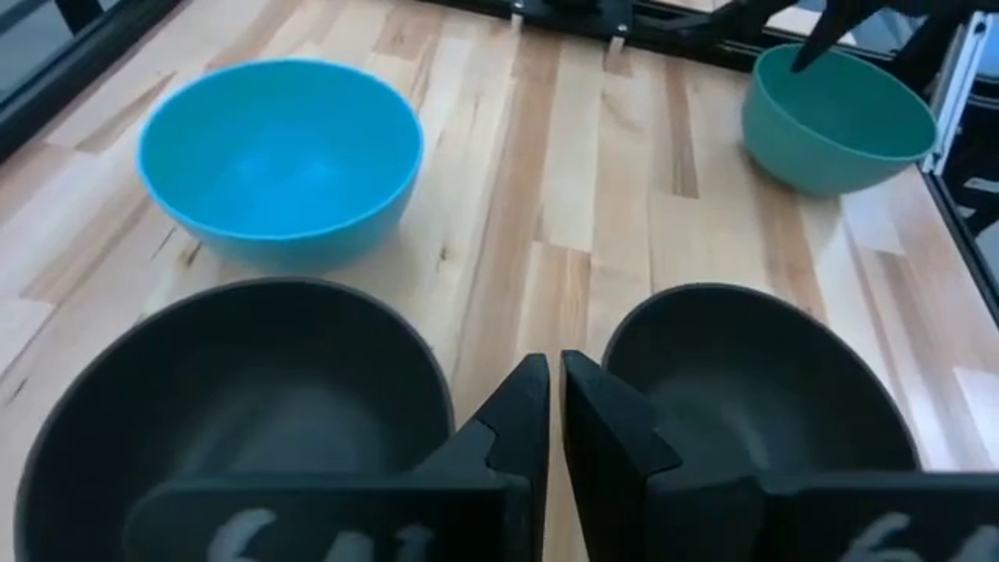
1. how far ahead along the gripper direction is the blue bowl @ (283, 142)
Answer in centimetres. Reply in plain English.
The along-axis distance from the fingertips to the blue bowl @ (283, 142) works out to 25.2 cm.
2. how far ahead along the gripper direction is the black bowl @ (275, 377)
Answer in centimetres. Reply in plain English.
The along-axis distance from the fingertips to the black bowl @ (275, 377) works out to 12.3 cm.
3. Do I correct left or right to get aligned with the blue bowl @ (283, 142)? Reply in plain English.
The lateral correction needed for the blue bowl @ (283, 142) is to the left.
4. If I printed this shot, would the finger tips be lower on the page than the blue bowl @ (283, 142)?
Yes.
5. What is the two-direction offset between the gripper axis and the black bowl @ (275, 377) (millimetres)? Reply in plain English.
To center the black bowl @ (275, 377) on the tool axis, the gripper moves 124 mm left and 72 mm down.
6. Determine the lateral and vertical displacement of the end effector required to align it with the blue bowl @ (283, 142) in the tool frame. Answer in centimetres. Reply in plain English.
To center the blue bowl @ (283, 142) on the tool axis, the gripper moves 15.9 cm left and 3.1 cm up.
